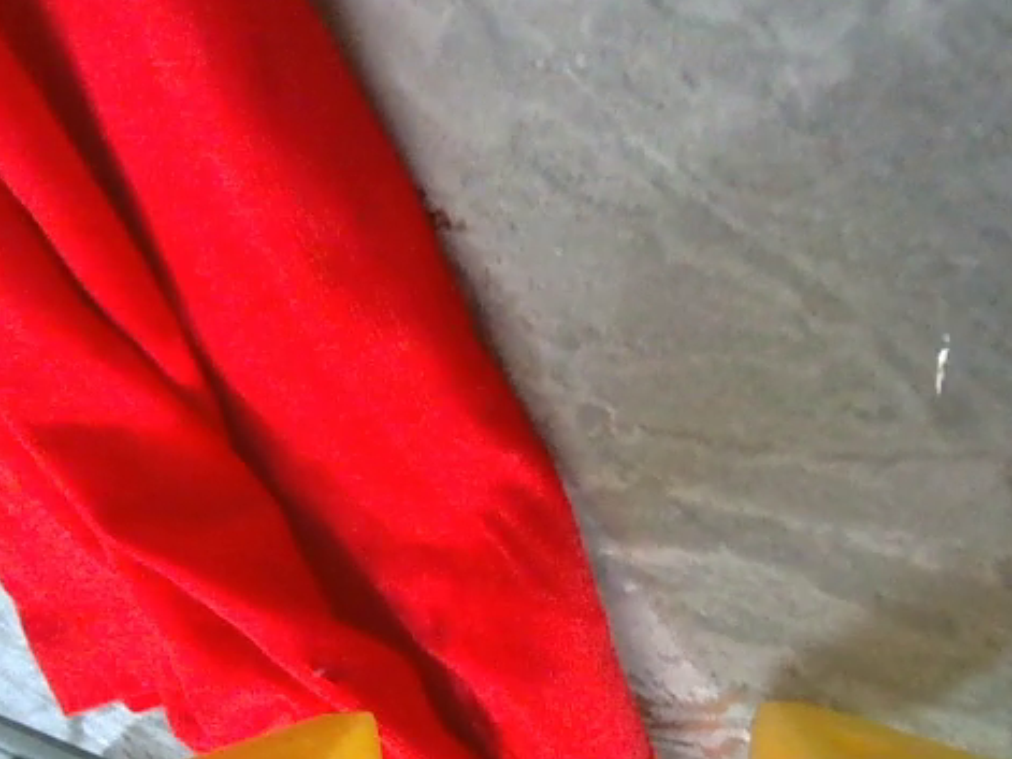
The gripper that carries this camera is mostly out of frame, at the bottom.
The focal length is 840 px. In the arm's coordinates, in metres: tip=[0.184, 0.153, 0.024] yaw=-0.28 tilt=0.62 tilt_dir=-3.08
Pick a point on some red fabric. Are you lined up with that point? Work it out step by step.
Red fabric: pixel (179, 364)
Going straight down, the gripper lands at: (597, 704)
Offset right in the picture ≈ -0.056 m
Offset up in the picture ≈ 0.031 m
Picture right, in the arm's axes = (cos(yaw), sin(yaw)) = (cos(-0.28), sin(-0.28)) = (0.961, -0.276)
Picture up, in the arm's axes = (-sin(yaw), cos(yaw)) = (0.276, 0.961)
Move = offset right × picture right + offset up × picture up = -0.056 × (0.961, -0.276) + 0.031 × (0.276, 0.961) = (-0.045, 0.045) m
Goal = tip + move = (0.184, 0.153) + (-0.045, 0.045) = (0.139, 0.198) m
Length of the move = √((-0.045)² + 0.045²) = 0.064 m
Lined up (within 0.02 m)? 0.064 ≥ 0.02, so no
